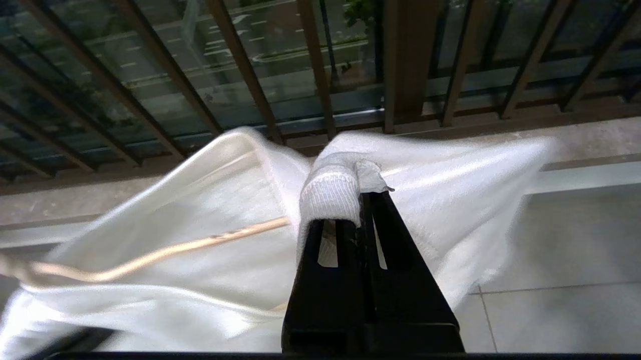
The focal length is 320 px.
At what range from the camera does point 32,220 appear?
909 millimetres

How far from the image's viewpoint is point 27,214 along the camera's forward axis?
2.985 ft

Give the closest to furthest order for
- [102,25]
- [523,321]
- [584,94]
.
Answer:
[102,25], [584,94], [523,321]

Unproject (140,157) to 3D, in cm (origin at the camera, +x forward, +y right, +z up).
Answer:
(83.7, -47.1, 6.2)

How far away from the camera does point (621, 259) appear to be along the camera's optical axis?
2.717 feet

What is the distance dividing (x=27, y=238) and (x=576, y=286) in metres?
1.655

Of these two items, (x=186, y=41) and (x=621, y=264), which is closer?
(x=186, y=41)

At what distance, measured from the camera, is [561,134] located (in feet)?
2.372

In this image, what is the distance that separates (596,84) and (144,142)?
1005 mm

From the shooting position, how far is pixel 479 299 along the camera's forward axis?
2.786 feet

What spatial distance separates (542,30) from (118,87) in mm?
771

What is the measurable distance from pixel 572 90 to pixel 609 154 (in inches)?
6.33

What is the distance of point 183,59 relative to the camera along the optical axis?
1.917ft

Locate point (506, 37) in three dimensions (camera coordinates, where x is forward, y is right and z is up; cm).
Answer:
(56.1, 31.9, 25.1)

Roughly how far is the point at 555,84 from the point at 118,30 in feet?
2.667

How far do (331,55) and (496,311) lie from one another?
74.7 centimetres

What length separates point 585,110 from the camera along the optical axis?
0.688 metres

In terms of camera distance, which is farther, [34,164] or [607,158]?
[34,164]

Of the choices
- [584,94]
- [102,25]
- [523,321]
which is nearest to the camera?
[102,25]

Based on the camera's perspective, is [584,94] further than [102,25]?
Yes

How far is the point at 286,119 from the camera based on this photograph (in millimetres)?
760

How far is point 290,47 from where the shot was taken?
1.916 feet

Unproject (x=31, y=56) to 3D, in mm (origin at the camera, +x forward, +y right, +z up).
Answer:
(561, -507, 218)
